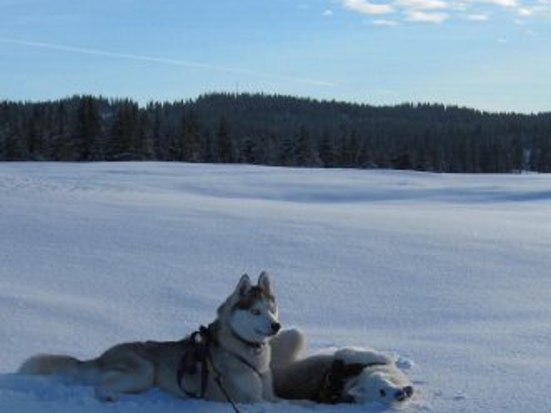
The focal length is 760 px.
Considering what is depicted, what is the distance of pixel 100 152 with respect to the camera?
192 ft

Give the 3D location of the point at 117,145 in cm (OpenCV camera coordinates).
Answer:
(-1186, -447, 5727)

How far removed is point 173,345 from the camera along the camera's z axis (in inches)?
210

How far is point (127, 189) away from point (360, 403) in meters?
15.3

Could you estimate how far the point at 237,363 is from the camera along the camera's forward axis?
5.20 meters

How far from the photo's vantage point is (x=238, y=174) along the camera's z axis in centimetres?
2824

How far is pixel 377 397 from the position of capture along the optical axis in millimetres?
4888

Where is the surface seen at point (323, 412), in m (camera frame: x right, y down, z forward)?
(0.31, 1.34, 4.86)

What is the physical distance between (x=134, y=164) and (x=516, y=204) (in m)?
14.8

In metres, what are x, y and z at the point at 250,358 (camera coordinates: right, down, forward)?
(-0.18, 1.07, 5.25)

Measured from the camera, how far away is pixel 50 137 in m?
65.2

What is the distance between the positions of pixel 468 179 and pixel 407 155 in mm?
36628

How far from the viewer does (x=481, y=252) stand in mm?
11206

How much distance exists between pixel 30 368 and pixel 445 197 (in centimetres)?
2061

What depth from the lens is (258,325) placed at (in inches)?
203

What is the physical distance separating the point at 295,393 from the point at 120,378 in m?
1.31

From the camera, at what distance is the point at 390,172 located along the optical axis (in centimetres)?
3490
